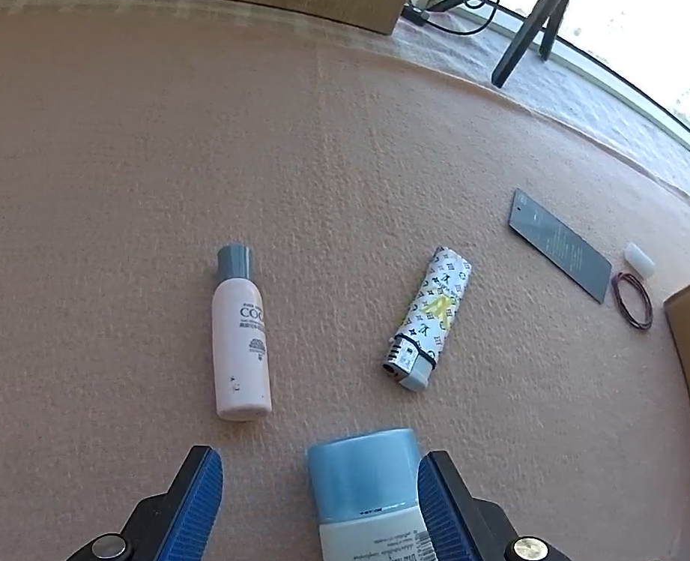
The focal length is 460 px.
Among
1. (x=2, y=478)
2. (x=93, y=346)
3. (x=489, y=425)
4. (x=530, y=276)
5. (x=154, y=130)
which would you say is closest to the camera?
(x=2, y=478)

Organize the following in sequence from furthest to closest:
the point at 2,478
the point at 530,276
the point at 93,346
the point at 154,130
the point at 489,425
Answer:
1. the point at 530,276
2. the point at 154,130
3. the point at 489,425
4. the point at 93,346
5. the point at 2,478

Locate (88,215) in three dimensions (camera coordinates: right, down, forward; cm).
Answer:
(-11.8, -3.3, 18.9)

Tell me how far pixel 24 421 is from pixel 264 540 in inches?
4.03

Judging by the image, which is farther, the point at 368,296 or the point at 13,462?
the point at 368,296

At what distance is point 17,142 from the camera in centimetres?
19.5

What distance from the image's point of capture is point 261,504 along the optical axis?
155mm

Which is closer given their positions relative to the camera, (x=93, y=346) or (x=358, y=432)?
(x=93, y=346)

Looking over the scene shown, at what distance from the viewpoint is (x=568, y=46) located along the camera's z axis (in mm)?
555

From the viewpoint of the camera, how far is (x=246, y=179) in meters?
0.231

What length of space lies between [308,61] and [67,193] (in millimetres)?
197

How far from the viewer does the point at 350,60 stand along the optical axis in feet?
1.082

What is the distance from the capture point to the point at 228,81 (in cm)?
27.0

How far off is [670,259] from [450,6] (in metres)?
0.353

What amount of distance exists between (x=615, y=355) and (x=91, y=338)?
30.7cm

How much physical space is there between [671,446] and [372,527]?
0.258m

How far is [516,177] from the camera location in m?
0.326

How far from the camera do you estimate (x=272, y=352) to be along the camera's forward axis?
189 millimetres

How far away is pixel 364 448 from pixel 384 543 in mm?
34

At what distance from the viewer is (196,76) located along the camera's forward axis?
263mm

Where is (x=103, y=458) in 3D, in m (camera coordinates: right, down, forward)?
(-0.088, 0.063, 0.142)

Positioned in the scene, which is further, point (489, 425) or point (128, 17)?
point (128, 17)

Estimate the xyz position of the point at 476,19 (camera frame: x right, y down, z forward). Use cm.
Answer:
(16.4, -32.6, 49.0)
